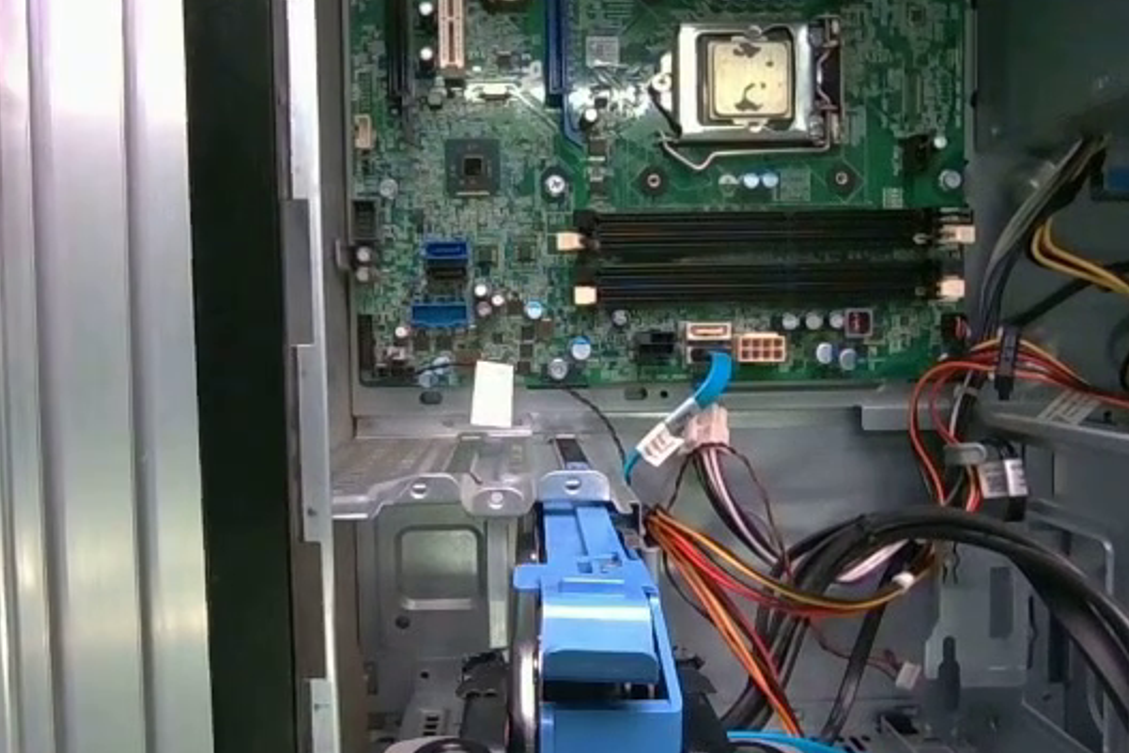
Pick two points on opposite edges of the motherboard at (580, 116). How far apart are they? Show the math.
Real size ~ 24.4 cm
Edge pixels: (351, 116), (965, 116)
Size in pixels = 965 - 351 = 614 px
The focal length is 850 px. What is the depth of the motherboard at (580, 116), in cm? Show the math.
Depth = focal length * real size / size in pixels = 850 * 24.4 / 614 = 33.8 cm
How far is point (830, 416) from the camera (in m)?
0.35
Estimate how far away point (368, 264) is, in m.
0.33
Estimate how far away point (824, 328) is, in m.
0.34
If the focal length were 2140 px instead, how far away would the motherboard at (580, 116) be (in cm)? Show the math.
Depth = focal length * real size / size in pixels = 2140 * 24.4 / 614 = 85.0 cm
